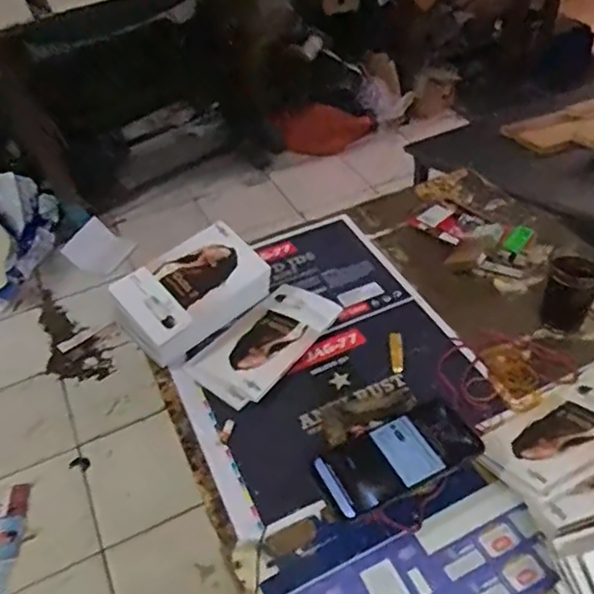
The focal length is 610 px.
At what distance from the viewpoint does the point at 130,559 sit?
4.477ft

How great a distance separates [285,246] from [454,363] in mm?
318

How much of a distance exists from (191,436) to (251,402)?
7.7 cm

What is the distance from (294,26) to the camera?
2222 millimetres

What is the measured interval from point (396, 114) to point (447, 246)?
167.7 centimetres

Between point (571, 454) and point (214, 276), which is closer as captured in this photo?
point (571, 454)

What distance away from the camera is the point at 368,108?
2406 millimetres

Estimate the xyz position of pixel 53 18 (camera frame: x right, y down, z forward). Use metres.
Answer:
(-0.690, -0.790, 1.741)

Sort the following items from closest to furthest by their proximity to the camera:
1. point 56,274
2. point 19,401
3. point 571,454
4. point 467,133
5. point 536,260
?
point 571,454 → point 536,260 → point 467,133 → point 19,401 → point 56,274

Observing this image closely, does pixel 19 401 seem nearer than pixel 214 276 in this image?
No

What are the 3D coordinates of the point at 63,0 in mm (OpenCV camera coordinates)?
(-636, -807, 1670)

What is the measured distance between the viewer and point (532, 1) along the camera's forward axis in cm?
247.1

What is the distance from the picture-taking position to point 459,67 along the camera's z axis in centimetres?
261.0

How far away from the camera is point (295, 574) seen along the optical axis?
1.874ft

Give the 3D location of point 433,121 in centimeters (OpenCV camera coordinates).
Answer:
(54.0, -69.6, 241.5)

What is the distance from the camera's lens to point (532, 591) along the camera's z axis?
0.54m

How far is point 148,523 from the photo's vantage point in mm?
1421

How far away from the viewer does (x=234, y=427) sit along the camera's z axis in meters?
0.69

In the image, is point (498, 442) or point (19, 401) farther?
point (19, 401)

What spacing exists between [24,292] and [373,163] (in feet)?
4.60

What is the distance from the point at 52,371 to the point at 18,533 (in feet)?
1.64

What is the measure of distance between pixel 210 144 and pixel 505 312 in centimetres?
190.7

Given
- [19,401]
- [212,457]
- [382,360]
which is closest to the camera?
[212,457]
